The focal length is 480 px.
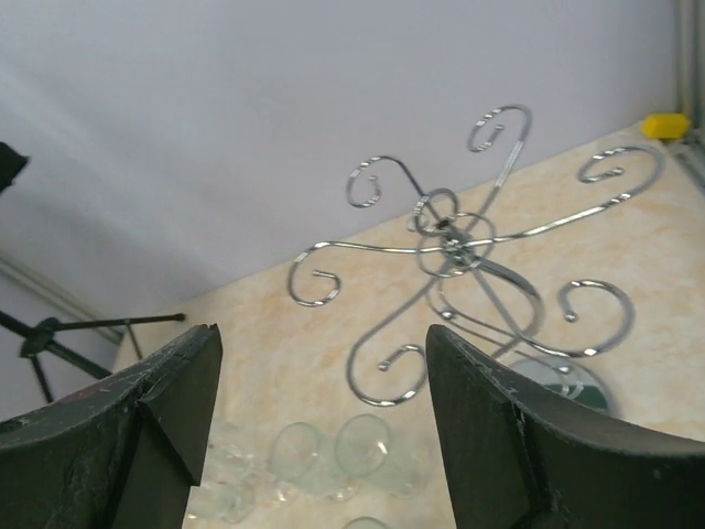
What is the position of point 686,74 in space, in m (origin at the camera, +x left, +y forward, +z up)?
(-0.455, 0.665, 0.259)

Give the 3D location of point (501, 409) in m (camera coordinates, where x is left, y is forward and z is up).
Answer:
(-0.026, 0.085, -0.026)

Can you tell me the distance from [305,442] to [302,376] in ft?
0.383

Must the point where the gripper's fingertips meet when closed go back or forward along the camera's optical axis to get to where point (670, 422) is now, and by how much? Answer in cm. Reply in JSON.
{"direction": "forward", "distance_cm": 34.1}

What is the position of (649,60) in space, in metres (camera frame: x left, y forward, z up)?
(-0.409, 0.670, 0.282)

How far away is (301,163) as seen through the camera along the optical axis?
2.591ft

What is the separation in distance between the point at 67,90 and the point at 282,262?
46.8 centimetres

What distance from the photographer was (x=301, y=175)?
80.7 cm

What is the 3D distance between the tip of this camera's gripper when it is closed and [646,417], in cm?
49.2

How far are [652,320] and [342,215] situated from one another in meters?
0.507

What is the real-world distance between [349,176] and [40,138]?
19.83 inches

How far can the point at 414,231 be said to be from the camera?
832 millimetres

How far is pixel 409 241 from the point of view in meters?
0.824

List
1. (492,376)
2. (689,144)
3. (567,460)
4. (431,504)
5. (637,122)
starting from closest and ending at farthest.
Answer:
(567,460), (492,376), (431,504), (689,144), (637,122)

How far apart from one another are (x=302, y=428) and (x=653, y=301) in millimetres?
477

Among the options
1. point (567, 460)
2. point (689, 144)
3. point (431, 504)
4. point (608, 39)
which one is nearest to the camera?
point (567, 460)

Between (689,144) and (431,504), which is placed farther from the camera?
(689,144)

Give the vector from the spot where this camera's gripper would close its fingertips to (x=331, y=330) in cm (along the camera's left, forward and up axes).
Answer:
(2.6, 63.8, -8.7)

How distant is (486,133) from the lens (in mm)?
754

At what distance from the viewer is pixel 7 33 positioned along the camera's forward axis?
61.9cm

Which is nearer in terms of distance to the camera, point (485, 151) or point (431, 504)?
point (431, 504)

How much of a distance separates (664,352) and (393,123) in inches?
18.37

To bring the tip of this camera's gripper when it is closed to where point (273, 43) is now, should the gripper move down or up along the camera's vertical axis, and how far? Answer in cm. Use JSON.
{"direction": "up", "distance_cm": 32.2}

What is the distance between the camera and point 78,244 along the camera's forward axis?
2.983 ft

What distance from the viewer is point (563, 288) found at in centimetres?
62.3

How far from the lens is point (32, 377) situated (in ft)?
2.966

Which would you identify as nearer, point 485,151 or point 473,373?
point 473,373
